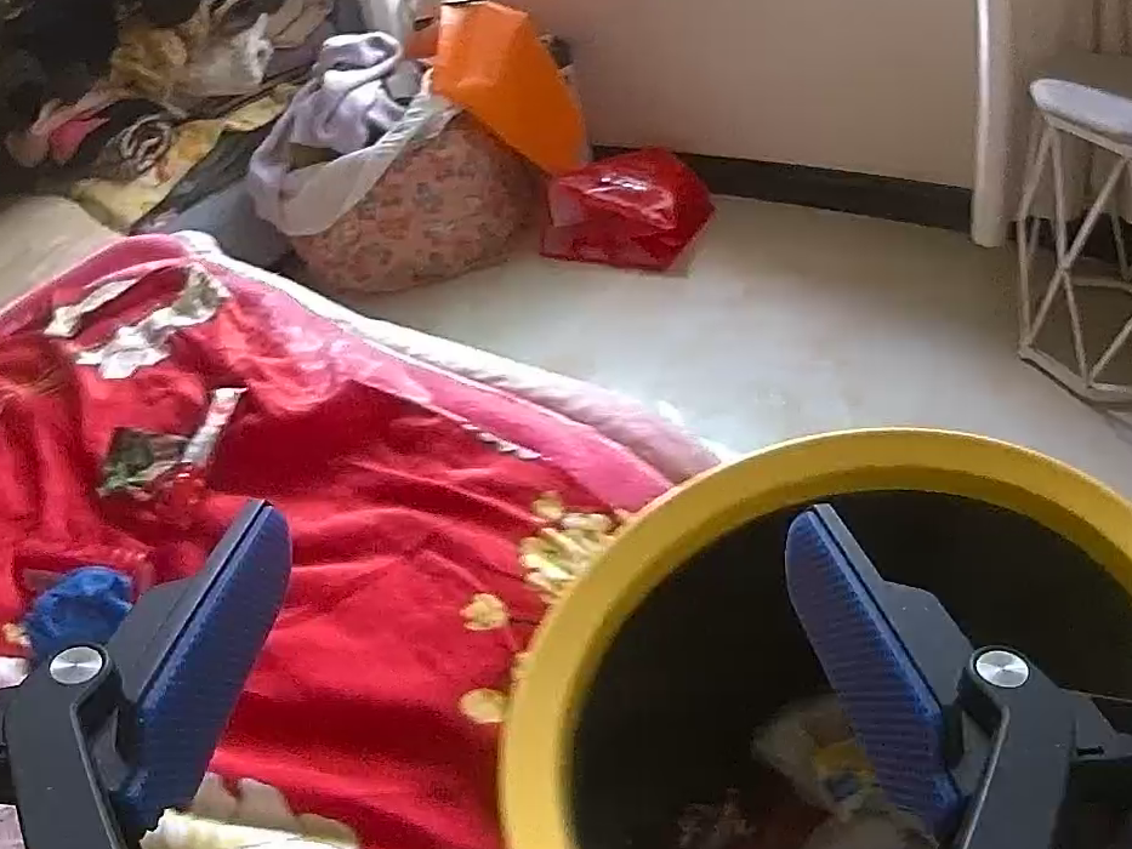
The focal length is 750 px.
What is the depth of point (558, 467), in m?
0.359
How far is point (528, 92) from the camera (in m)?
1.538
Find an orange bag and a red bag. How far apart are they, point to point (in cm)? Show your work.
Orange bag: at (494, 63), depth ≈ 148.7 cm
Red bag: at (629, 211), depth ≈ 149.7 cm
Gap across the image ≈ 41.8 cm
Depth gap = 149.7 − 148.7 = 1.0 cm
Distance = √(gap across the image² + depth gap²) = √(41.8² + 1.0²) = 41.8 cm
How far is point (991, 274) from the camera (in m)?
1.179
